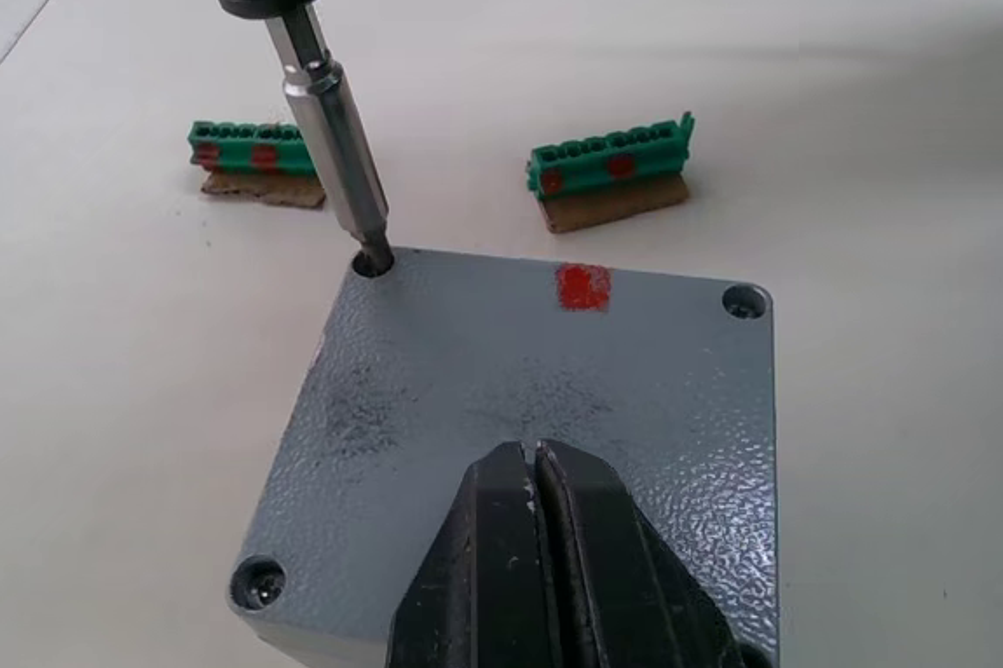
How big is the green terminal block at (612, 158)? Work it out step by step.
Real size ≈ 4.2 cm
Edge pixels: (527, 178), (687, 142)
Apparent size = √((687 - 527)² + (178 - 142)²) = 164 px
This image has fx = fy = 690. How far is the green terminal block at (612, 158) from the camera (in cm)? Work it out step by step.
Depth = focal length · real size / apparent size = 690 · 4.2 / 164 = 17.7 cm
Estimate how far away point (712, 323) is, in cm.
10.7
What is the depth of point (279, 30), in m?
0.082
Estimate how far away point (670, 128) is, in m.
0.178
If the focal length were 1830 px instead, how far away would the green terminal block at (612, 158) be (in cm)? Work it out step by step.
Depth = focal length · real size / apparent size = 1830 · 4.2 / 164 = 46.9 cm
